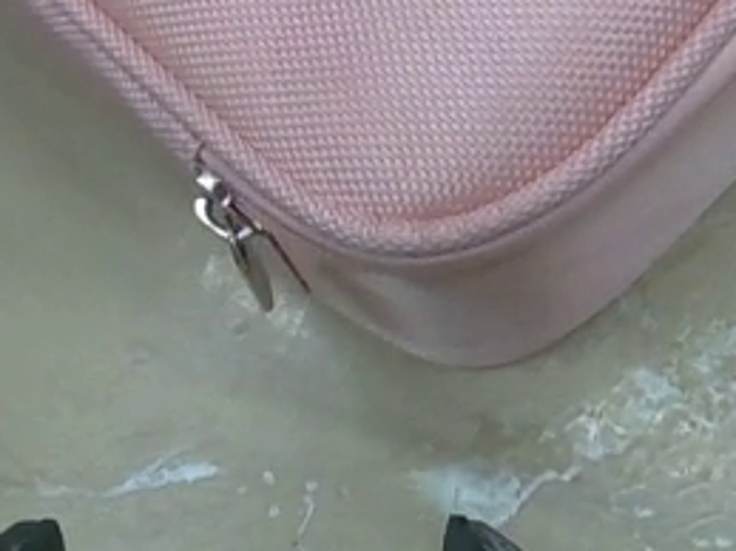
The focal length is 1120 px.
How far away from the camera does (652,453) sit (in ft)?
0.776

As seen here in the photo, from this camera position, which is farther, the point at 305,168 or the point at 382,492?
the point at 382,492

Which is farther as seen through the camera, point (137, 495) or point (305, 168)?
point (137, 495)

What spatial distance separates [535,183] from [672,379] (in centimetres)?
9.9

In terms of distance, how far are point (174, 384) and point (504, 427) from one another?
7.6cm

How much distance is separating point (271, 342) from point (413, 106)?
107 mm

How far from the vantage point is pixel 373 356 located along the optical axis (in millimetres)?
253

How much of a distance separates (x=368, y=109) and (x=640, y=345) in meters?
0.106

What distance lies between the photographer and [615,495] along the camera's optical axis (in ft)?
0.772

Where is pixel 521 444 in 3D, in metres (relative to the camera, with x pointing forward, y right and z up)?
(0.242, 0.033, -0.036)

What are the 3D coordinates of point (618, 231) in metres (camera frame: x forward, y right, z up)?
(0.189, 0.040, 0.007)

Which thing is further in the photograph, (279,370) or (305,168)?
(279,370)

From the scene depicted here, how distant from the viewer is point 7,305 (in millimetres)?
272

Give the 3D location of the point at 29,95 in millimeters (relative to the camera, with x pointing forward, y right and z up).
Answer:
(289, -87, 46)

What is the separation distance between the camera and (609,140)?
157 millimetres

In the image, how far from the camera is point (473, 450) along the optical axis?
24.3cm

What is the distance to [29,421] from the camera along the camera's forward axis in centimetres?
26.2

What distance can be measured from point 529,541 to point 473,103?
11.1 centimetres

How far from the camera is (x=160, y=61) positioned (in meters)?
0.176

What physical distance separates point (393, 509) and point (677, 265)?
80mm

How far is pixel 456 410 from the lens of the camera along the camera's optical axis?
0.246 meters
